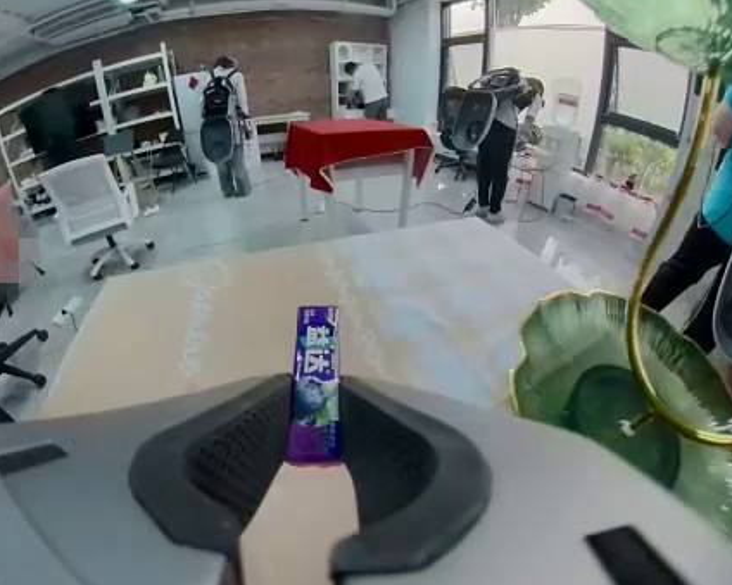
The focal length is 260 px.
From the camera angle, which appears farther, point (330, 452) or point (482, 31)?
point (482, 31)

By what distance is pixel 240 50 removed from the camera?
270.2 cm

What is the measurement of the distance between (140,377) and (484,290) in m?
0.357

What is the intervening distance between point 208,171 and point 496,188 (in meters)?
3.705

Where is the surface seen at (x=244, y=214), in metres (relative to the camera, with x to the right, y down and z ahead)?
(-1.116, -0.706, 2.160)

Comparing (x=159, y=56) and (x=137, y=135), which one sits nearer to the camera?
(x=159, y=56)

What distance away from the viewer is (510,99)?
1.458m

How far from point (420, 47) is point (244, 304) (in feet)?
16.490

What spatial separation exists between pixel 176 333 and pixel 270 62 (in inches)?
189.23

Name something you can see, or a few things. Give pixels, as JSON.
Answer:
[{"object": "purple stick", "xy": [320, 399]}]

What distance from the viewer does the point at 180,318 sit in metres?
0.234

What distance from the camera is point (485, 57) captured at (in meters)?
2.672

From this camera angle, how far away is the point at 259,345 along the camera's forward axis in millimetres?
222

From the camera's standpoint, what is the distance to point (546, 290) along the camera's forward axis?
0.297 metres

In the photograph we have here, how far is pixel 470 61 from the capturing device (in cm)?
295.0

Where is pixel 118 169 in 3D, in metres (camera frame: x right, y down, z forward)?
(-3.382, -1.610, 2.358)

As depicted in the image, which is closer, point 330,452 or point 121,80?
point 330,452

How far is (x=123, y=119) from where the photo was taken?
2263mm
